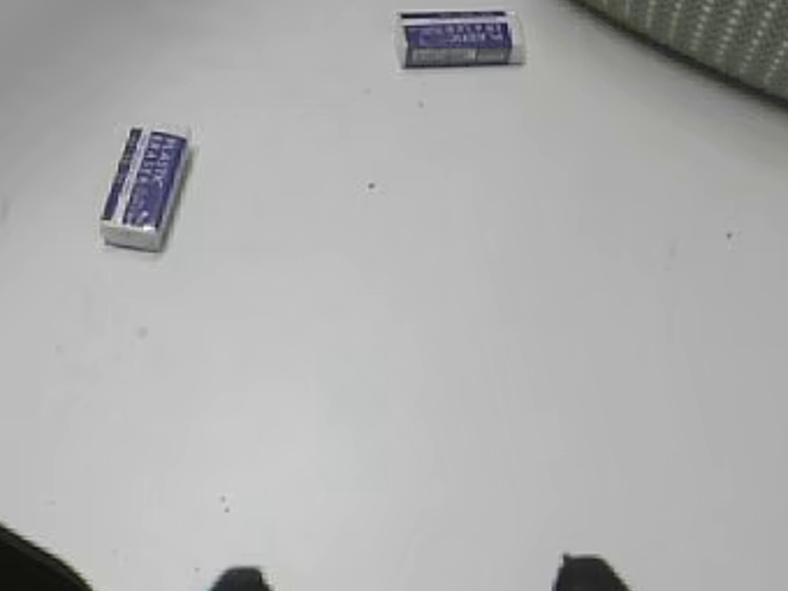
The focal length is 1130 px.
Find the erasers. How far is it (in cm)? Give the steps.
Location: (144, 184)
Endpoints: (115, 178), (178, 200)
Apparent size = sqrt((178 - 115)^2 + (200 - 178)^2) = 67 px
True size: about 2.2 cm
Distance = focal length * true size / apparent size = 1130 * 2.2 / 67 = 37.1 cm
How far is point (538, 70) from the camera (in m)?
0.45
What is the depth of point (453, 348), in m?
0.38
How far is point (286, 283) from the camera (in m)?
0.38
